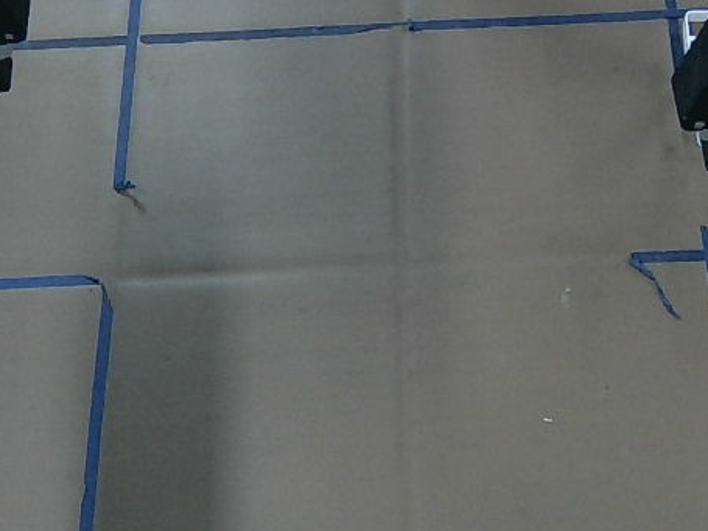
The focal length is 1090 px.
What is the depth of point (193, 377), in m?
0.858
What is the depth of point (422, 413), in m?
0.833
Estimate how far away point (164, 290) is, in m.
0.891
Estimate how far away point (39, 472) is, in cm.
83.2
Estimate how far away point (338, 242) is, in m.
0.898
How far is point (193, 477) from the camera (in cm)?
82.6
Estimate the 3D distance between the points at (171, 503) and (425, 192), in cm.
32.5
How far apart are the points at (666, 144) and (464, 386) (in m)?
0.278
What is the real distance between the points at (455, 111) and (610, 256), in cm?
18.8
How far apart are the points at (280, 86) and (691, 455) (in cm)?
46.6
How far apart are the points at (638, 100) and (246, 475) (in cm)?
46.0
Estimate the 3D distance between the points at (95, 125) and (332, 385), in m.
0.324
